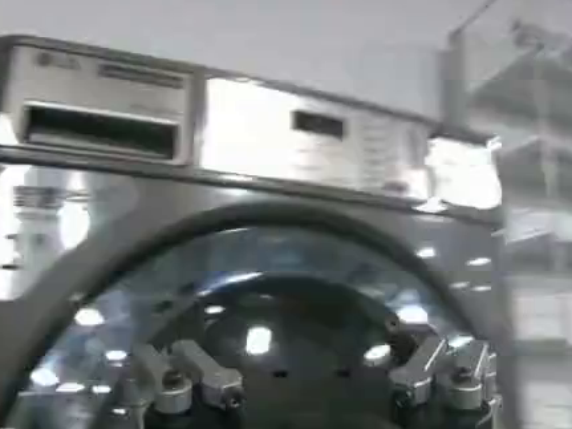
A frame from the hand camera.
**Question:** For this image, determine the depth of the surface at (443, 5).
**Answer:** Approximately 171 cm.

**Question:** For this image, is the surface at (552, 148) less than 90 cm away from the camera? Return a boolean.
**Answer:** False

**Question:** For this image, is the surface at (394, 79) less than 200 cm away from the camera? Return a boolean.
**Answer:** True

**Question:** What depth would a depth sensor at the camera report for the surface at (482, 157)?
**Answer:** Approximately 59 cm.

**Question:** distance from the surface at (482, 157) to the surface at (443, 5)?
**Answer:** Approximately 140 cm.

